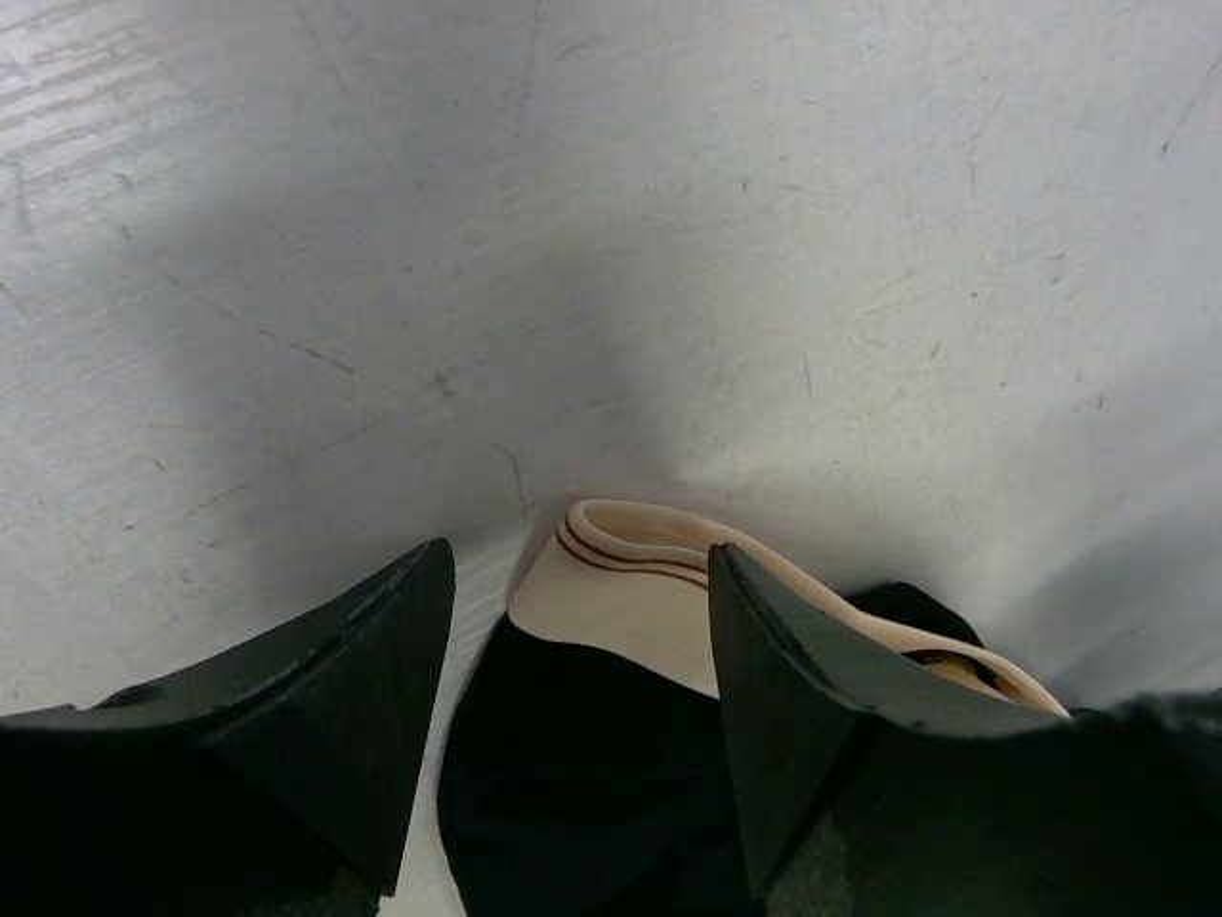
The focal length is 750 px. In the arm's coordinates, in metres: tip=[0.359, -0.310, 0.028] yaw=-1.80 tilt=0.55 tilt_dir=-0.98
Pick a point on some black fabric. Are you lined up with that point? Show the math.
Black fabric: at (587, 793)
Going straight down, the gripper lands at: (568, 533)
Error right in the picture ≈ 0.002 m
Error up in the picture ≈ -0.078 m
Picture right, in the arm's axes = (cos(yaw), sin(yaw)) = (cos(-1.80), sin(-1.80)) = (-0.227, -0.974)
Picture up, in the arm's axes = (-sin(yaw), cos(yaw)) = (0.974, -0.227)
Move = error right × picture right + error up × picture up = 0.002 × (-0.227, -0.974) + (-0.078) × (0.974, -0.227) = (-0.076, 0.016) m
Goal = tip + move = (0.359, -0.310) + (-0.076, 0.016) = (0.283, -0.294) m
Length of the move = √((-0.076)² + 0.016²) = 0.078 m
Lined up (within 0.02 m)? 0.078 ≥ 0.02, so no
